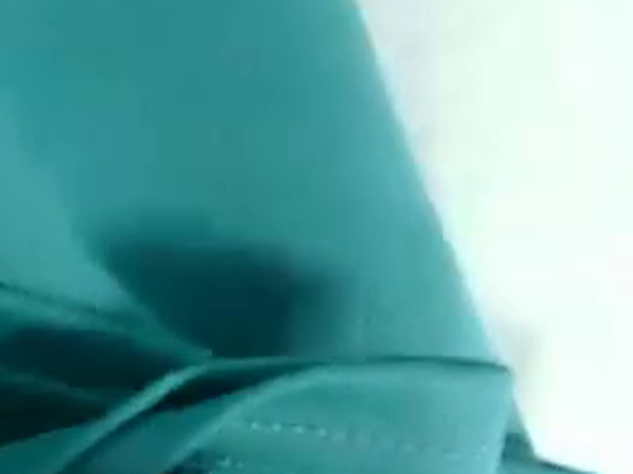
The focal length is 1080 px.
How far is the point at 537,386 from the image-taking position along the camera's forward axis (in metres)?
0.156

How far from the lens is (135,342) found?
0.443 ft

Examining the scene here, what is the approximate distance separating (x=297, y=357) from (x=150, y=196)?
27mm

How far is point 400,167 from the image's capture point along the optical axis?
14.5 centimetres

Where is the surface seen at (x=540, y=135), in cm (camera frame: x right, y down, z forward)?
(3.1, -1.4, 15.4)

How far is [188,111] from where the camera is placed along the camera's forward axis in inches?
5.38

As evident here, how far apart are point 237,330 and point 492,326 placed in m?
0.038

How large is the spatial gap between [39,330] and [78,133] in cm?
2.5

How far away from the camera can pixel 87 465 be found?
125 mm

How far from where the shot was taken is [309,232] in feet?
0.460

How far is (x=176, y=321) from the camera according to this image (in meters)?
0.139

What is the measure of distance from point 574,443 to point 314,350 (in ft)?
0.146

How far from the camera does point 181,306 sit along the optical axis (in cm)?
13.9

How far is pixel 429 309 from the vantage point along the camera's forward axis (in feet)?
0.481

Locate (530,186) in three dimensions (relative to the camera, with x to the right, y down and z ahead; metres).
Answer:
(0.029, -0.007, 0.154)

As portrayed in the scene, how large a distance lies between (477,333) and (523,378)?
11 millimetres

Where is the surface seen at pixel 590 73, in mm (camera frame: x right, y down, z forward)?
(37, -22, 156)
